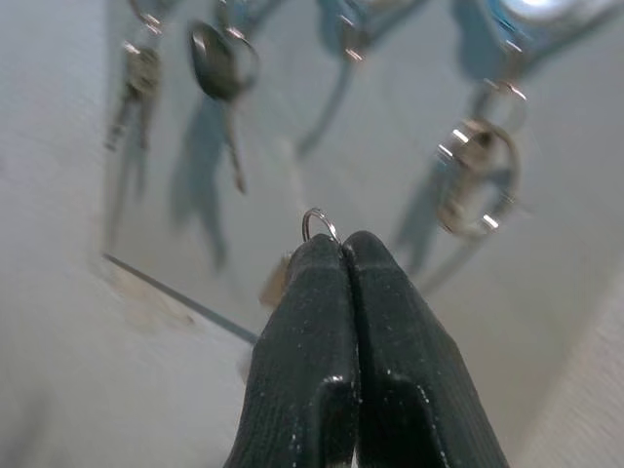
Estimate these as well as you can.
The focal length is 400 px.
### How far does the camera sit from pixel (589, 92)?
roughly 12.8 cm

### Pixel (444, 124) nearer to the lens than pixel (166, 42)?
yes

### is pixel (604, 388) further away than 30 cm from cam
no

